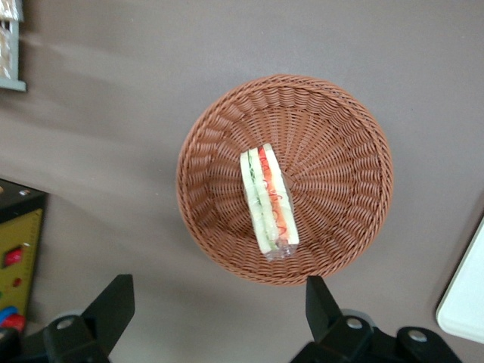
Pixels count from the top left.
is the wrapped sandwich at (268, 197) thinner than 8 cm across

Yes.

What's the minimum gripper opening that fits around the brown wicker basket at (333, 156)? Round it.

The brown wicker basket at (333, 156) is roughly 29 cm across.

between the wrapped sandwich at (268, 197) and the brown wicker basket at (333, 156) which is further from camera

For the wrapped sandwich at (268, 197) versus the brown wicker basket at (333, 156), the deeper object is the brown wicker basket.

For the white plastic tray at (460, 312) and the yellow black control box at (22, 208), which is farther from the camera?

Checking the white plastic tray at (460, 312) against the yellow black control box at (22, 208), the farther from the camera turns out to be the white plastic tray.

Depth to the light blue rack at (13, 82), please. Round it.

From the look of it, the light blue rack at (13, 82) is 42 cm from the camera.

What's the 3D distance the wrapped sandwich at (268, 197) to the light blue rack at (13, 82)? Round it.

Between the wrapped sandwich at (268, 197) and the light blue rack at (13, 82), the distance is 40 cm.

